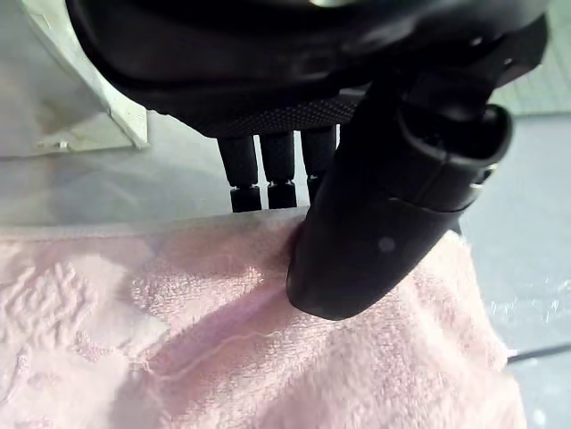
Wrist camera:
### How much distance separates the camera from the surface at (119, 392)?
134 mm.

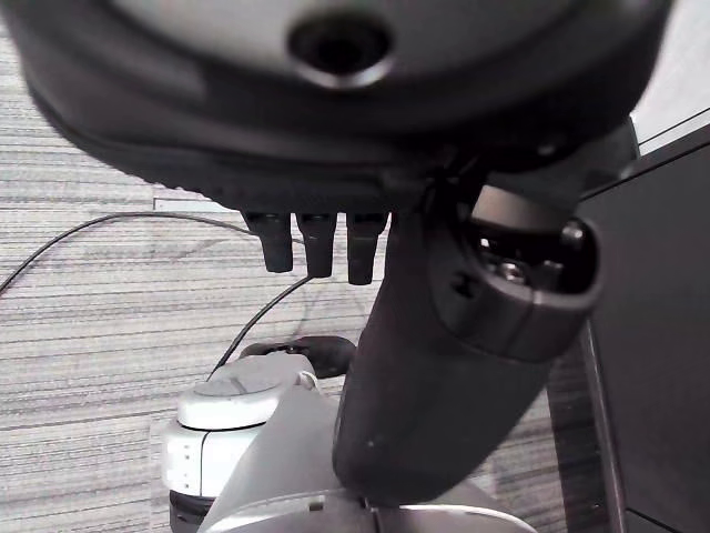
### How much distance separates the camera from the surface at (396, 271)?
65 mm.

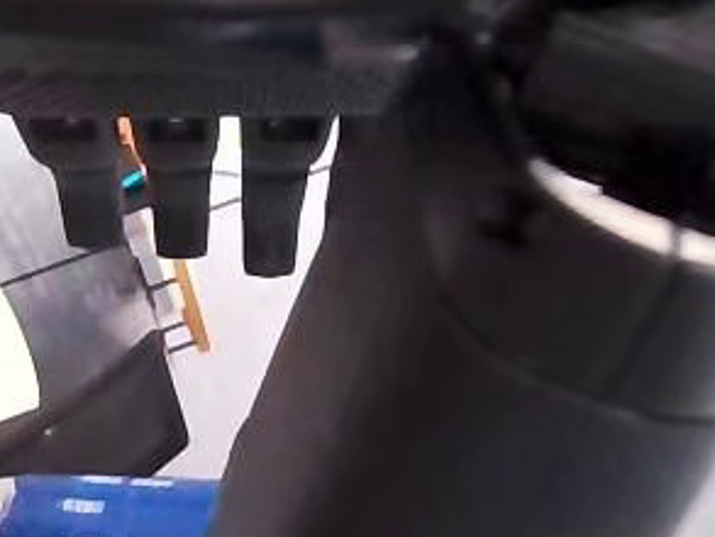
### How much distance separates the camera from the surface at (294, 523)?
72 mm.

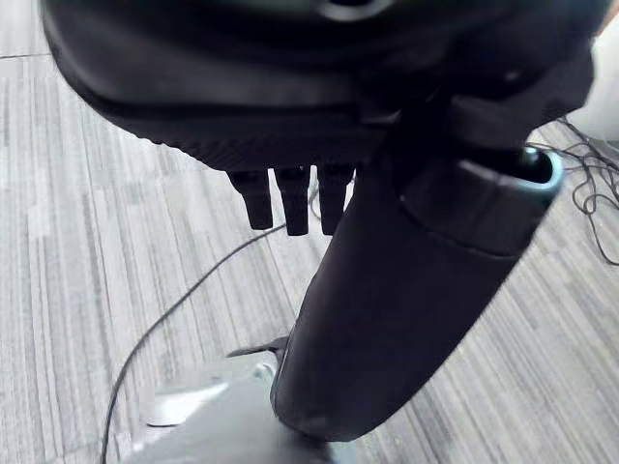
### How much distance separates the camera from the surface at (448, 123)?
44 mm.

